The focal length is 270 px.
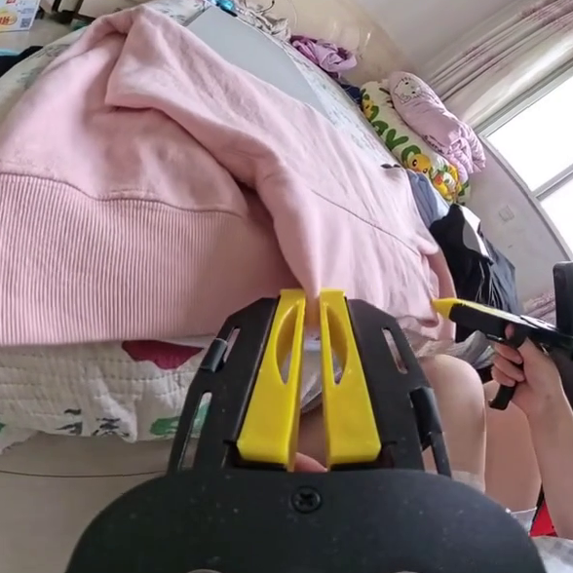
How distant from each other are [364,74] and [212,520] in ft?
9.483

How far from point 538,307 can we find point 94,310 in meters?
1.819

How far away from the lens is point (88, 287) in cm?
11.9

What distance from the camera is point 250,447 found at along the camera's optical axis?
6.2 cm

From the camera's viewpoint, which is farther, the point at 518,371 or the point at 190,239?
the point at 518,371

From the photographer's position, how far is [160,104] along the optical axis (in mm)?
163

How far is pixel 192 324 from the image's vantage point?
158 mm

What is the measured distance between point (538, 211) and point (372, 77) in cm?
187.2

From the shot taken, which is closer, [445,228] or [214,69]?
[214,69]

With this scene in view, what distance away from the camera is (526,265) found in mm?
1354

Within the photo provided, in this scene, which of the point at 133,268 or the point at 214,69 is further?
the point at 214,69

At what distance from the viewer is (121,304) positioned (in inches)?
5.13

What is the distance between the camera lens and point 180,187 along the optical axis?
0.538ft

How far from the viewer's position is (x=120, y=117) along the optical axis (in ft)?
0.521

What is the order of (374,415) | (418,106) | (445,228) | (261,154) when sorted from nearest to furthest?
1. (374,415)
2. (261,154)
3. (445,228)
4. (418,106)

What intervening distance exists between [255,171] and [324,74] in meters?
1.986

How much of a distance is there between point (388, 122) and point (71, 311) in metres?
1.890

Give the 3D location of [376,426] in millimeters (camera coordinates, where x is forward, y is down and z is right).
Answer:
(64, 37, 23)

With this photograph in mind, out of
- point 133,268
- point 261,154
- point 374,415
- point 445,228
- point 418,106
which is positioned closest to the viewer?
point 374,415

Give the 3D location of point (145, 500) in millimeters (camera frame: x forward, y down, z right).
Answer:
(46, 47, -33)

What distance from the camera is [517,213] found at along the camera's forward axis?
1419mm

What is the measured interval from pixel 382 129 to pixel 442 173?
48.3 centimetres

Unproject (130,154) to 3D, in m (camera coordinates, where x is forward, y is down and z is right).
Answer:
(0.151, -0.084, -0.103)
